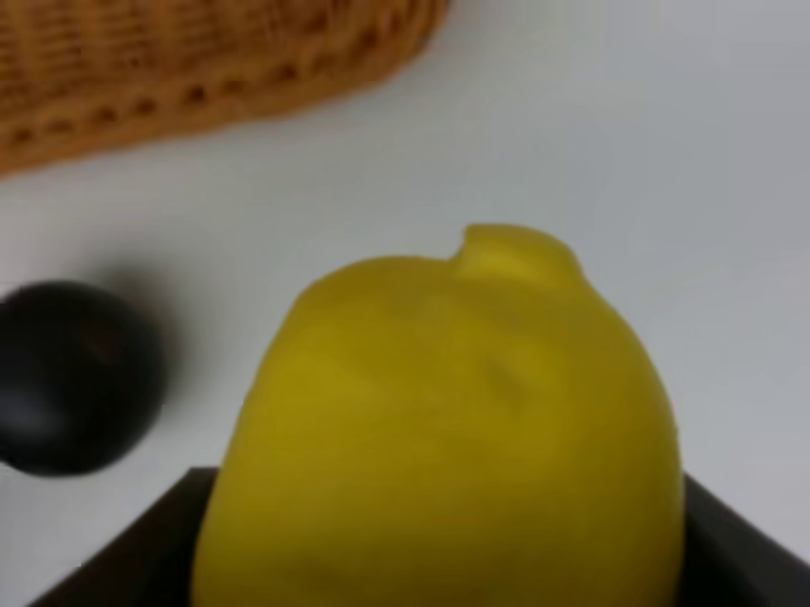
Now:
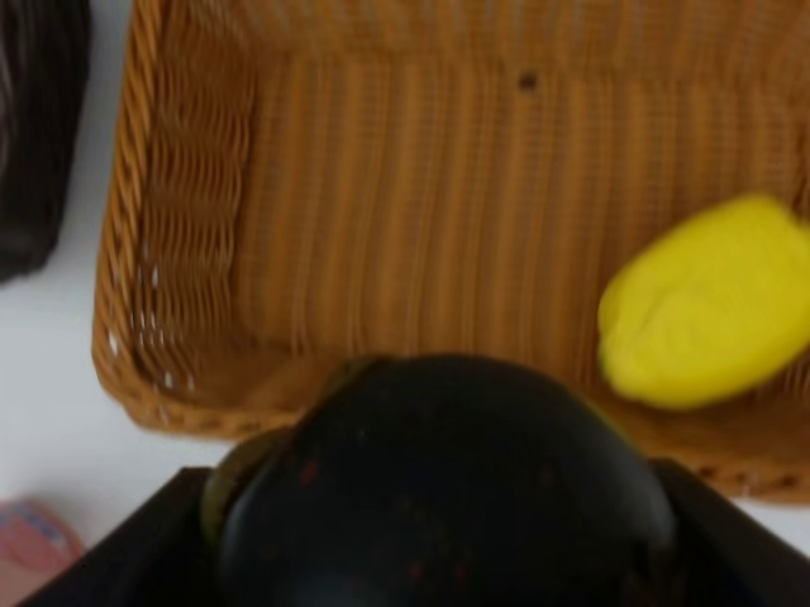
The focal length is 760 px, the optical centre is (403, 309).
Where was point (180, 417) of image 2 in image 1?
out of view
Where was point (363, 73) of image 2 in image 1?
out of view
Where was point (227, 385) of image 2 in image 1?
out of view
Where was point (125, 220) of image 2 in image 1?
out of view
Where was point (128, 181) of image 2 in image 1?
out of view
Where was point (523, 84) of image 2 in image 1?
out of view
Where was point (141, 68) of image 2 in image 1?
out of view
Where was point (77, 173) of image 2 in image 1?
out of view
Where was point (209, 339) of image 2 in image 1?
out of view
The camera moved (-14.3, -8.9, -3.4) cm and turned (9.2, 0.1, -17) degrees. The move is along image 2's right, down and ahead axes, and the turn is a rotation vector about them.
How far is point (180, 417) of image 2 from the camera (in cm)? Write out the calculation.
Same point in image 1: out of view, so can't triangulate
Depth by eye ~ 27.0 cm
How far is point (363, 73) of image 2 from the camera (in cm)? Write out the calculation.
Same point in image 1: out of view, so can't triangulate
Depth by eye ~ 33.8 cm
